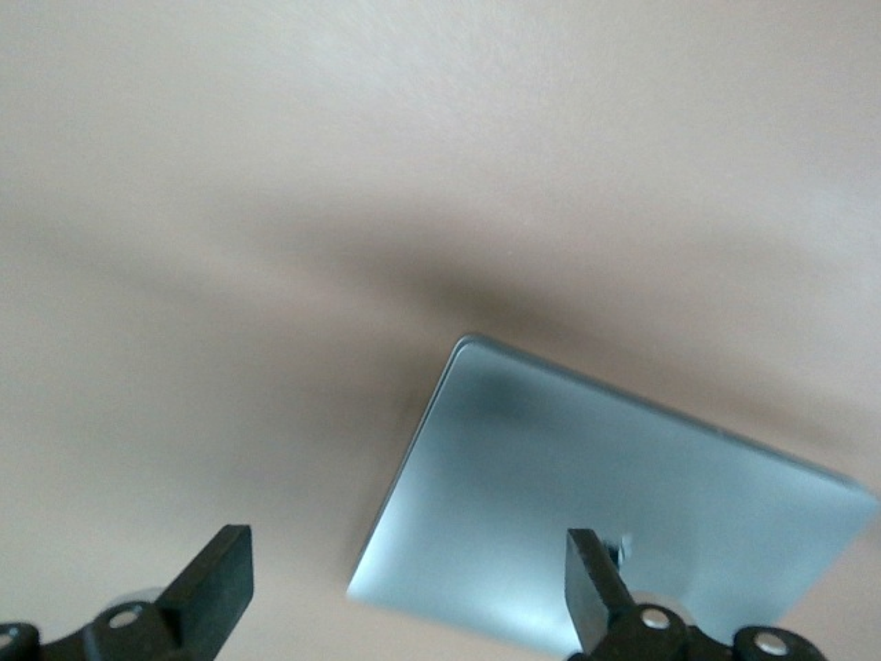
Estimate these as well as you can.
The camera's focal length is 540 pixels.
- Along the approach vector, what's the offset from the TCP to the lid at 606,511 in millimetres? A rough figure will do. Spell it out.
- one hundred eighty millimetres
- lateral offset of the lid at 606,511 from the gripper fingers in millimetres? A rough figure will do. Spell it out.
- right one hundred sixteen millimetres
